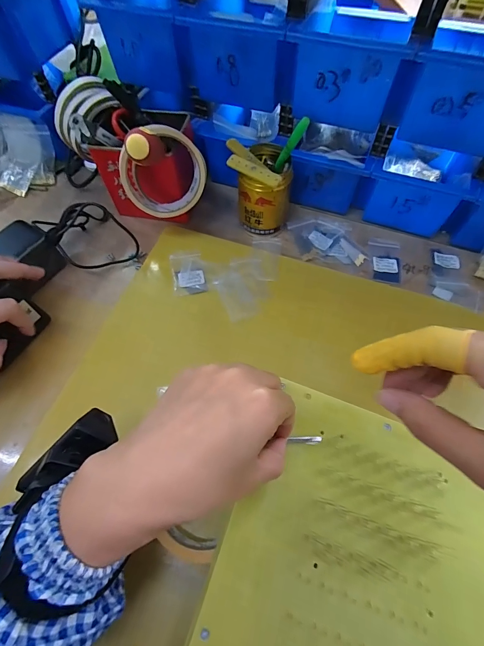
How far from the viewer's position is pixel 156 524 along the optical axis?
0.149 meters

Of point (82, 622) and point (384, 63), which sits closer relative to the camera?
point (82, 622)

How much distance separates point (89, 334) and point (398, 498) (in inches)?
12.98

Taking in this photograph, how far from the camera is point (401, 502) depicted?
0.757 feet

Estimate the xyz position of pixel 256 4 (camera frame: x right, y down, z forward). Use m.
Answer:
(0.018, -0.405, 0.399)

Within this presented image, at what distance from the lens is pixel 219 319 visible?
13.82 inches

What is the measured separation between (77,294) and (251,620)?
0.351 meters

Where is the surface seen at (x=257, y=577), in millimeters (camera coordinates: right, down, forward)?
(10, 165, 203)

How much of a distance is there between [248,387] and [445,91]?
32.0cm

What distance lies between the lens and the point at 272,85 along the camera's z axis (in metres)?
0.332

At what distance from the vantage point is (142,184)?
36.2cm

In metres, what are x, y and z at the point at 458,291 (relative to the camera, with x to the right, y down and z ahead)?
(0.256, -0.037, 0.370)

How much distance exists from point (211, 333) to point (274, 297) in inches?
3.34

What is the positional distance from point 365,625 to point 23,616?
0.198m

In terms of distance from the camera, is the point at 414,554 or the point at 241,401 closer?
the point at 241,401

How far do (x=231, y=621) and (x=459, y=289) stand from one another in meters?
0.389

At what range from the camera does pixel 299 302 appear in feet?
1.183

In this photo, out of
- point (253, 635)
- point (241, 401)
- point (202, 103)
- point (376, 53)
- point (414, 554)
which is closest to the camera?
point (241, 401)

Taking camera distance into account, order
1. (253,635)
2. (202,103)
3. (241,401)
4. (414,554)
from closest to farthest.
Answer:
(241,401)
(253,635)
(414,554)
(202,103)

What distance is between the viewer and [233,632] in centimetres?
19.2

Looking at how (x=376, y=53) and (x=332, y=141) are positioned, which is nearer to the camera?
(x=376, y=53)

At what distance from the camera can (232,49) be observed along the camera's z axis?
315mm

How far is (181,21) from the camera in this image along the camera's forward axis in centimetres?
31.0
